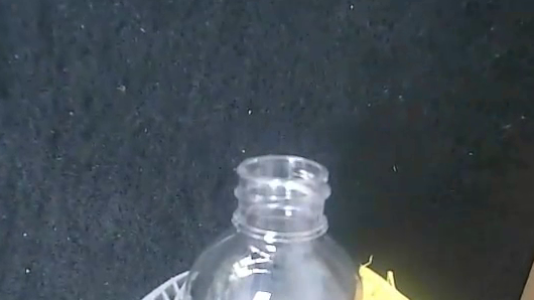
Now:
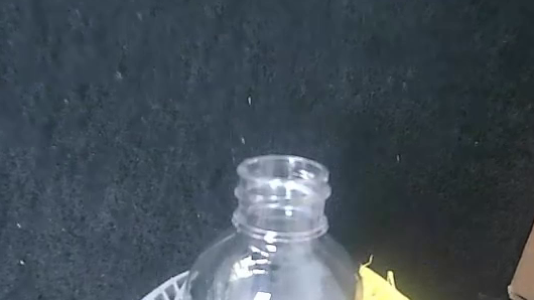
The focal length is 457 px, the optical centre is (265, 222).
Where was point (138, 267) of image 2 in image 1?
[141, 275]
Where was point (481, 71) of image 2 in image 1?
[475, 84]
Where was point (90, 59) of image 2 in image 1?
[94, 73]
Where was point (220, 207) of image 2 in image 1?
[221, 218]
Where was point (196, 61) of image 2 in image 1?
[198, 75]
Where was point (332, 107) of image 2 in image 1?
[331, 118]
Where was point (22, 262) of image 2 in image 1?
[28, 270]
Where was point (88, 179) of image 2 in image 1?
[92, 189]
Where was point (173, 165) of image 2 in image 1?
[176, 176]
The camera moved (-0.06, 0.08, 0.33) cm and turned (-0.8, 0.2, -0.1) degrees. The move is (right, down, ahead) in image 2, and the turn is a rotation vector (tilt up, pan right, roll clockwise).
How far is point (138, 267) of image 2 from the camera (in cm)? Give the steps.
Same point in image 1: (141, 275)
Lens distortion: small
With the camera's turn undone = (141, 275) rotated by (0.8, -0.2, 0.1) degrees = (139, 268)
Disparity in x = 139 - 138 = 1 px, too small to triangulate
Depth ~ 15.9 cm
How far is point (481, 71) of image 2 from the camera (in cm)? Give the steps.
Same point in image 1: (475, 84)
Lens distortion: small
With the camera's turn undone = (475, 84) rotated by (0.8, -0.2, 0.1) degrees = (474, 78)
Disparity in x = 474 - 481 = -7 px, too small to triangulate
Depth ~ 14.9 cm
